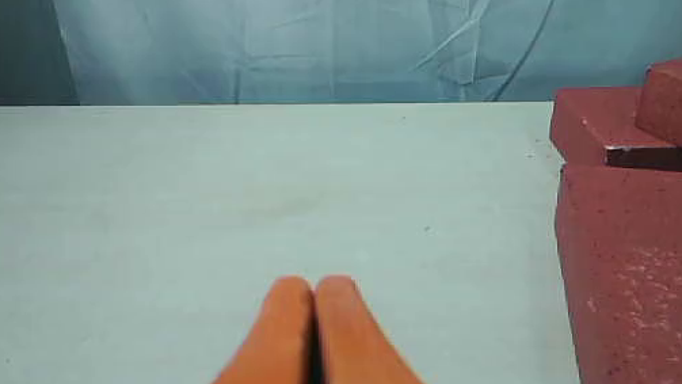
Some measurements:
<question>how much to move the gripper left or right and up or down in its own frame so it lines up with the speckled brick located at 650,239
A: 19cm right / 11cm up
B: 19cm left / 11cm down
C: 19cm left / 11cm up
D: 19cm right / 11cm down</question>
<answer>D</answer>
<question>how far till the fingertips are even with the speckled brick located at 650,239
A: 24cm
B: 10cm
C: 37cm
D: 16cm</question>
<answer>A</answer>
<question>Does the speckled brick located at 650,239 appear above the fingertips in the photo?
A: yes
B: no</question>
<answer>A</answer>
